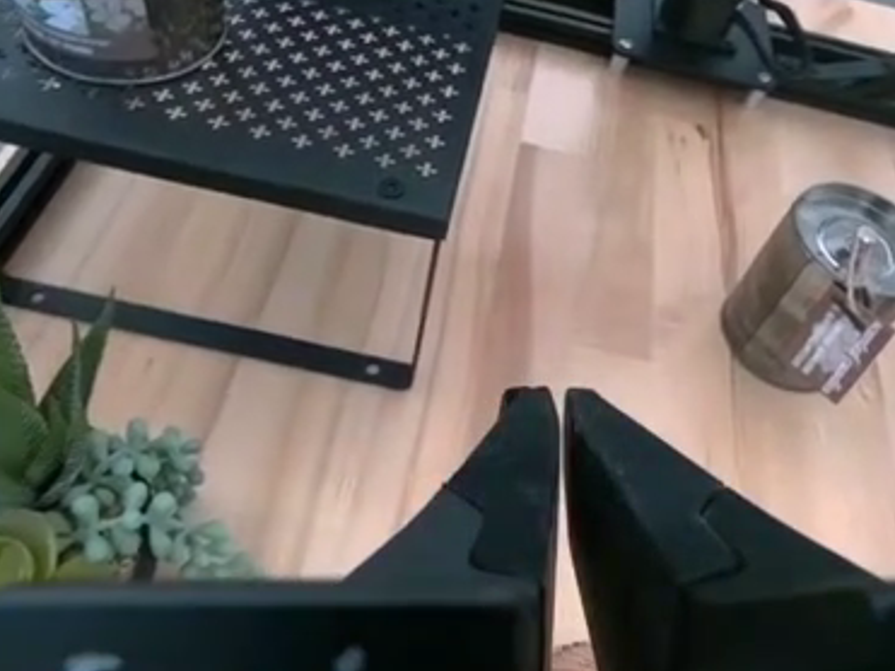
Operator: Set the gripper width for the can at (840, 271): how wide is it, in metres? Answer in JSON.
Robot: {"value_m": 0.075}
